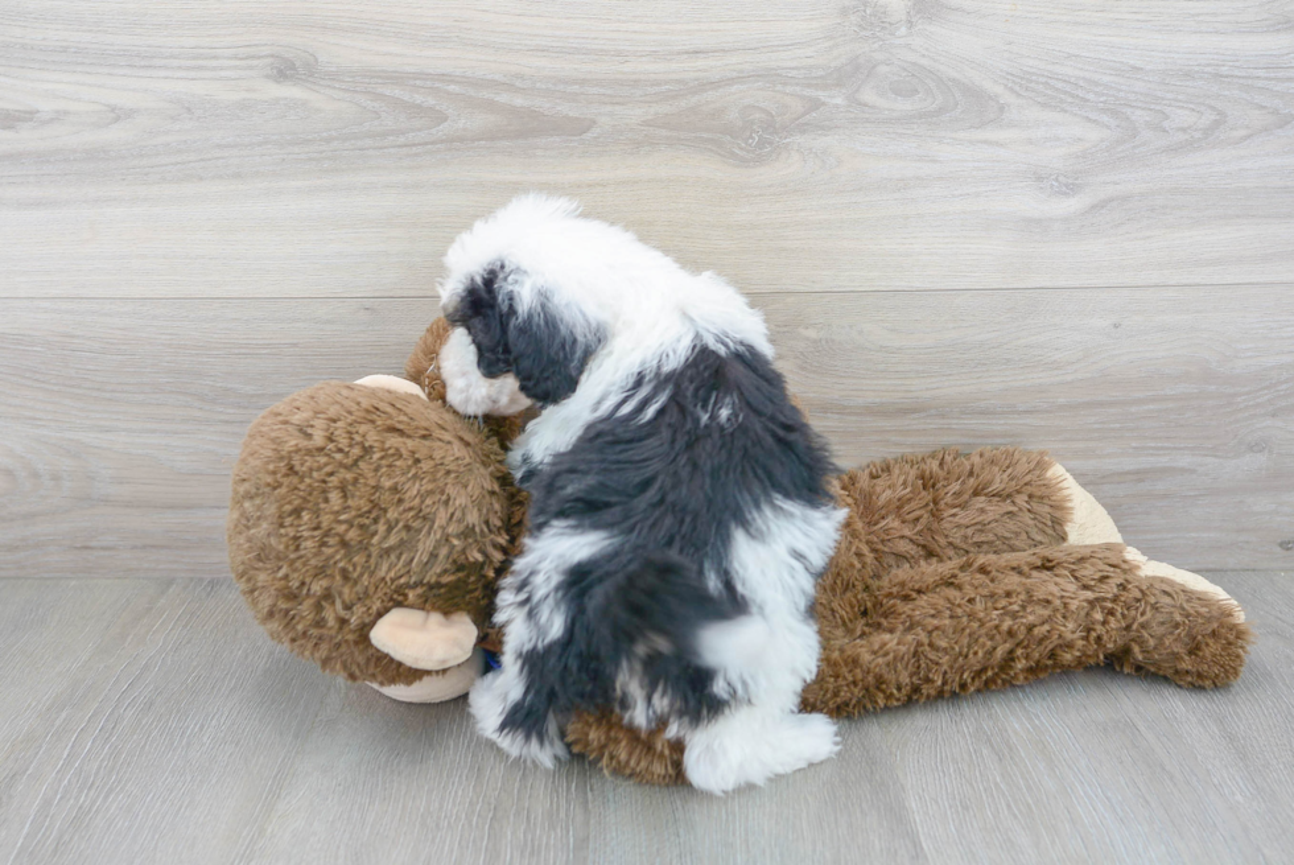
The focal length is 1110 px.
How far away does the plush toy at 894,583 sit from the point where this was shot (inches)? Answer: The camera is 28.7 inches from the plush toy at 894,583.
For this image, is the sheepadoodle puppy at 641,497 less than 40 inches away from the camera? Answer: Yes
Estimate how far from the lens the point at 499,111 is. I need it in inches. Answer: Around 30.2 inches.
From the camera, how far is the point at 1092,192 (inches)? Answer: Approximately 31.1 inches.
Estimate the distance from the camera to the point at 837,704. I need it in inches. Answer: Its depth is about 27.0 inches.
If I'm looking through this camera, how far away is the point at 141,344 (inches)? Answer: I'd say 32.6 inches.
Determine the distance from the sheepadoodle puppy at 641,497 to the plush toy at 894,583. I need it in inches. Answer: About 8.8 inches, straight-line.
